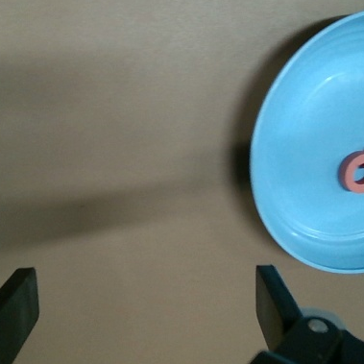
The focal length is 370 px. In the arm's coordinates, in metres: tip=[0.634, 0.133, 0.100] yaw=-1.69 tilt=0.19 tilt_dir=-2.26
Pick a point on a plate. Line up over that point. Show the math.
Plate: at (313, 232)
Spot straight below the gripper: (132, 189)
Gap right in the picture ≈ 0.142 m
Gap up in the picture ≈ -0.044 m
Picture right, in the arm's axes = (cos(yaw), sin(yaw)) = (cos(-1.69), sin(-1.69)) = (-0.119, -0.993)
Picture up, in the arm's axes = (-sin(yaw), cos(yaw)) = (0.993, -0.119)
Move = gap right · picture right + gap up · picture up = 0.142 · (-0.119, -0.993) + (-0.044) · (0.993, -0.119) = (-0.061, -0.136) m
New position = tip + move = (0.634, 0.133) + (-0.061, -0.136) = (0.573, -0.003) m
Distance to move = √((-0.061)² + (-0.136)²) = 0.149 m
Lined up before the move (within 0.02 m)? 0.149 ≥ 0.02, so no
